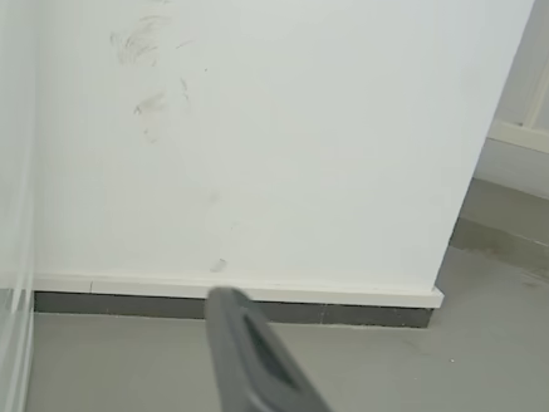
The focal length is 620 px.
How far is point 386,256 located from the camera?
1.10 meters

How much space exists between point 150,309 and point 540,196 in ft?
3.46

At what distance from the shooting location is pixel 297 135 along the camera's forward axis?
3.215 ft

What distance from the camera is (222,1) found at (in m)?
0.88

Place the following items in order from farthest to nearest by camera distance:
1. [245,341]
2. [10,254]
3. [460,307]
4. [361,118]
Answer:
[460,307]
[361,118]
[10,254]
[245,341]

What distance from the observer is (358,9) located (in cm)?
92.3

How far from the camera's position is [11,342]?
23.56 inches

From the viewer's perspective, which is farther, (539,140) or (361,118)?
(539,140)

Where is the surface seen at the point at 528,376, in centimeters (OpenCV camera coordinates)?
(38.8, 27.2, 111.2)

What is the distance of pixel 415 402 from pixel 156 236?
459 mm

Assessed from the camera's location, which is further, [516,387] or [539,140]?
[539,140]

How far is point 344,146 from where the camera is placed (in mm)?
1003

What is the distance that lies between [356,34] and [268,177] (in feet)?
0.74

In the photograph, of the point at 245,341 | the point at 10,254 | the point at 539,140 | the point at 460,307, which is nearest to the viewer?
the point at 245,341

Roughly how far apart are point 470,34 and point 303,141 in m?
0.25

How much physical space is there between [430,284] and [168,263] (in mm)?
435

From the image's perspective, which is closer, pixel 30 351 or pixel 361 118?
pixel 30 351

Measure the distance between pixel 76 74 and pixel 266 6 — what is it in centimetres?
27.3

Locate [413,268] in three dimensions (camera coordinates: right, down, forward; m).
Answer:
(0.217, 0.104, 1.124)

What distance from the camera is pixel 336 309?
1124 mm

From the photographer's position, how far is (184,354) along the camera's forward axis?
0.99 m

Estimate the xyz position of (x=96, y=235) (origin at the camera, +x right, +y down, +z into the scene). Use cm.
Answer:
(-28.2, 4.3, 97.9)

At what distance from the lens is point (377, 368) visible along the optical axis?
3.453 feet
